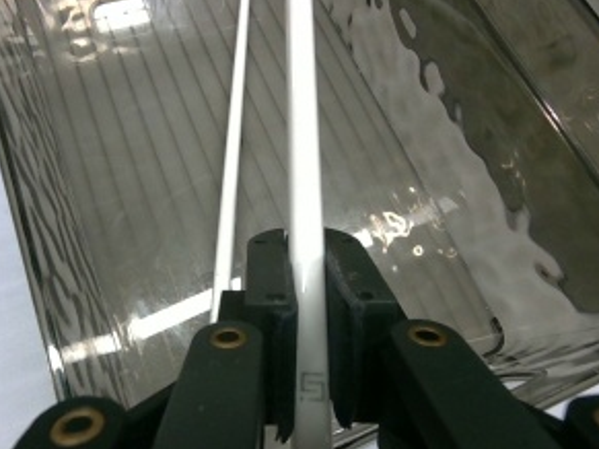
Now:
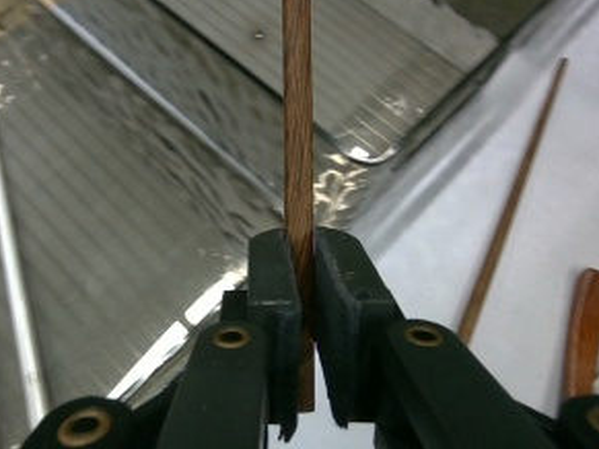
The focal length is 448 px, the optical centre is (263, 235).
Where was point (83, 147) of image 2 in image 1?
[337, 97]
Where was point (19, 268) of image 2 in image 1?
[238, 203]
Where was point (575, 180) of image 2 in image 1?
out of view
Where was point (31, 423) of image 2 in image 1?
hidden
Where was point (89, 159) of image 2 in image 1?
[340, 114]
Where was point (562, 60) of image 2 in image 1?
out of view
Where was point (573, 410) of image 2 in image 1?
on the gripper
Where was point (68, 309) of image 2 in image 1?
hidden
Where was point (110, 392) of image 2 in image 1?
hidden
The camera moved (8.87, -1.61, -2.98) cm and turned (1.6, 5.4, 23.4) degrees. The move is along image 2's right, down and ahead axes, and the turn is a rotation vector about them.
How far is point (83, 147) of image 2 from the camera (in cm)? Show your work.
Same point in image 1: (337, 97)
Lens distortion: small
With the camera's turn undone = (337, 97) rotated by (-1.6, -5.4, -23.4) degrees = (238, 102)
Disparity in x = 238 − 83 = 155 px
Pixels from centre = 238 − 263 = -25 px
Depth = (focal length × move right − pixels from centre × move ahead) ÷ disparity = (448 × 8.87 − (-25) × (-2.98)) ÷ 155 = (3973.76 − 74.5) ÷ 155 = 3899.26 ÷ 155 = 25.2 cm
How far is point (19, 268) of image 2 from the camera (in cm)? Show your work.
Same point in image 1: (238, 203)
Lens distortion: small
With the camera's turn undone = (238, 203) rotated by (-1.6, -5.4, -23.4) degrees = (188, 236)
Disparity in x = 188 − 19 = 169 px
Pixels from centre = 188 − 263 = -75 px
Depth = (focal length × move right − pixels from centre × move ahead) ÷ disparity = (448 × 8.87 − (-75) × (-2.98)) ÷ 169 = (3973.76 − 223.5) ÷ 169 = 3750.26 ÷ 169 = 22.2 cm
